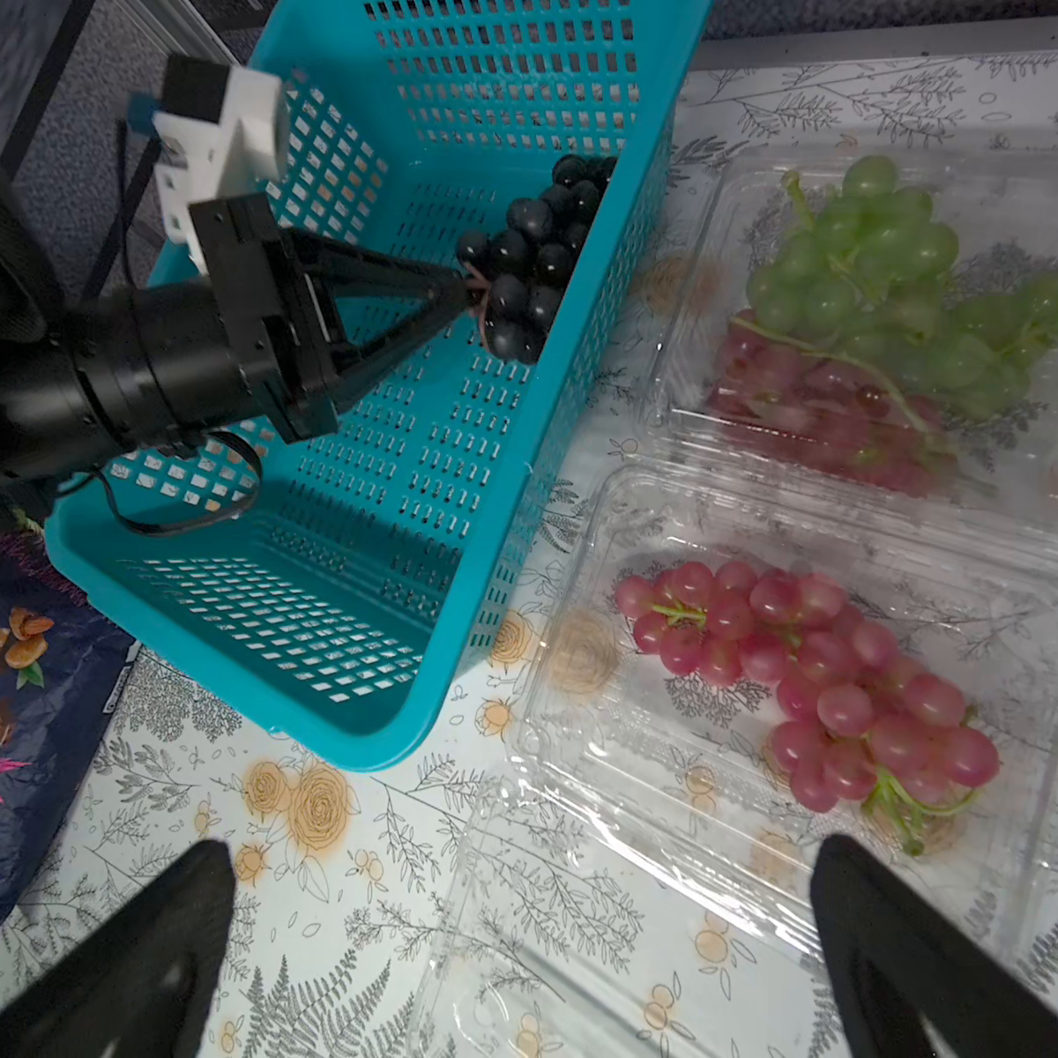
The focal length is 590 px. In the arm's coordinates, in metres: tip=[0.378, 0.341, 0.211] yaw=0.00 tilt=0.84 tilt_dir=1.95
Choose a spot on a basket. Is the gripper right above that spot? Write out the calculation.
Basket: pixel (322, 607)
Spot straight below the gripper: (682, 783)
Gap right in the picture ~ -0.186 m
Gap up in the picture ~ 0.081 m
Picture right, in the arm's axes = (cos(yaw), sin(yaw)) = (cos(0.00), sin(0.00)) = (1.000, 0.000)
Picture up, in the arm's axes = (-sin(yaw), cos(yaw)) = (0.000, 1.000)
Move = gap right * picture right + gap up * picture up = -0.186 * (1.000, 0.000) + 0.081 * (0.000, 1.000) = (-0.186, 0.081) m
Target = tip + move = (0.378, 0.341) + (-0.186, 0.081) = (0.192, 0.422) m
Distance to move = sqrt((-0.186)**2 + 0.081**2) = 0.203 m
Lined up (within 0.02 m)? 0.203 >= 0.02, so no
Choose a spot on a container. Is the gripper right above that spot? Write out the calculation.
Container: pixel (1045, 475)
Spot straight below the gripper: (682, 783)
Gap right in the picture ~ 0.154 m
Gap up in the picture ~ 0.116 m
Picture right, in the arm's axes = (cos(yaw), sin(yaw)) = (cos(0.00), sin(0.00)) = (1.000, 0.000)
Picture up, in the arm's axes = (-sin(yaw), cos(yaw)) = (0.000, 1.000)
Move = gap right * picture right + gap up * picture up = 0.154 * (1.000, 0.000) + 0.116 * (0.000, 1.000) = (0.154, 0.116) m
Target = tip + move = (0.378, 0.341) + (0.154, 0.116) = (0.532, 0.457) m
Distance to move = sqrt(0.154**2 + 0.116**2) = 0.193 m
Lined up (within 0.02 m)? 0.193 >= 0.02, so no
